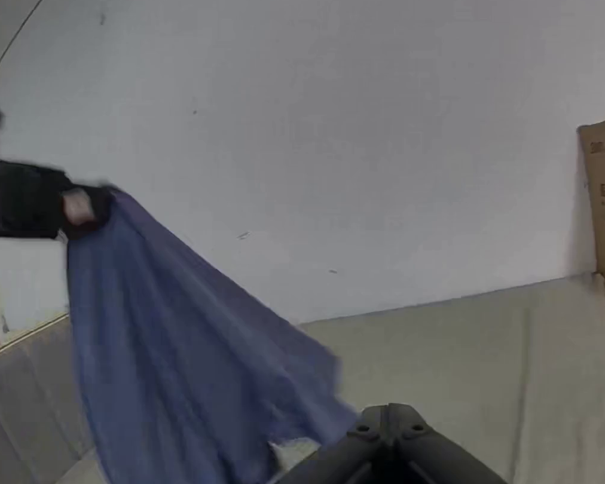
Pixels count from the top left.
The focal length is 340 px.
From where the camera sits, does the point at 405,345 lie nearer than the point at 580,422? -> no
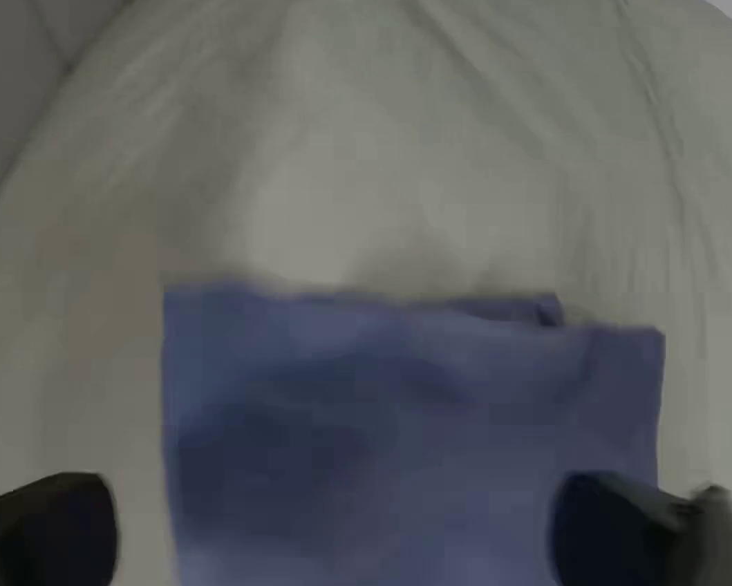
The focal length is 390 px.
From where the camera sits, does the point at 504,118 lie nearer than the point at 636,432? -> no
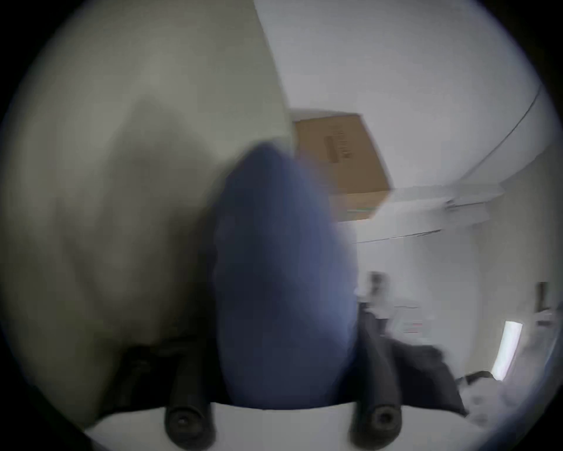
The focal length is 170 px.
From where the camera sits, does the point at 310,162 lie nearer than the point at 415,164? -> yes
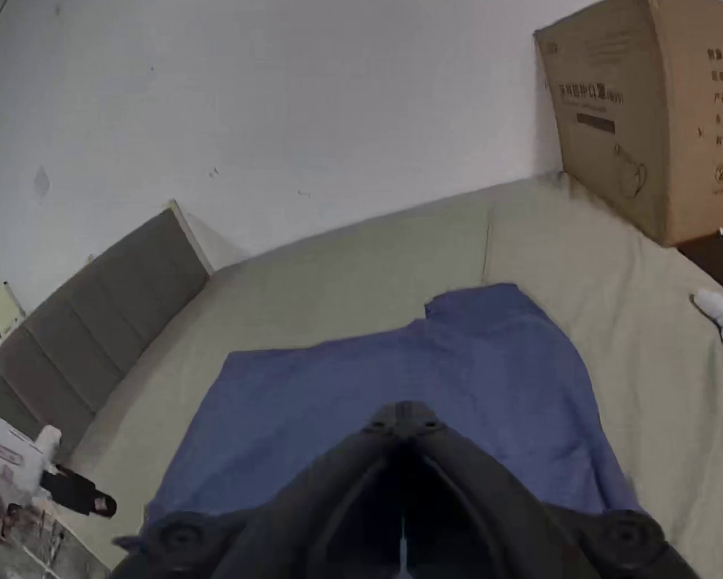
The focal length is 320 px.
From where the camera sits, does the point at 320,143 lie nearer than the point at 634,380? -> no
